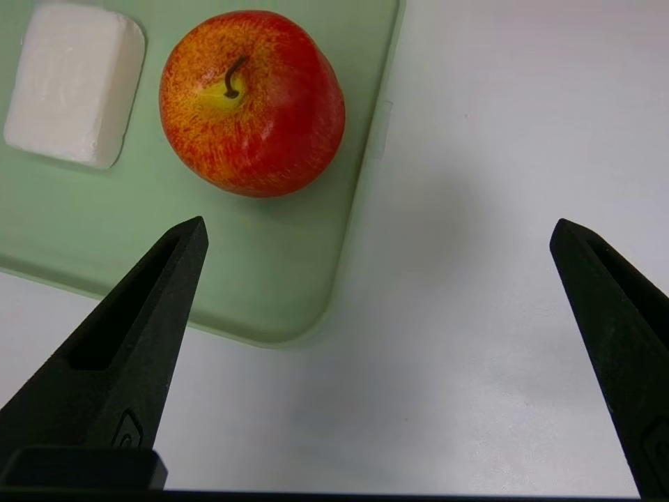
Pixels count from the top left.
- Which one is farther, camera-wise: the point at [118, 88] or the point at [226, 129]?
(A) the point at [118, 88]
(B) the point at [226, 129]
- A
- Which one is farther, camera-wise: the apple at [253, 105] or the point at [39, 224]?
(A) the apple at [253, 105]
(B) the point at [39, 224]
- B
- How far from the camera would you say the point at [241, 467] is?
(A) 24cm
(B) 13cm
- A
- 40cm — is the point at [102, 73] closer than that to the camera?
(A) Yes
(B) No
- A
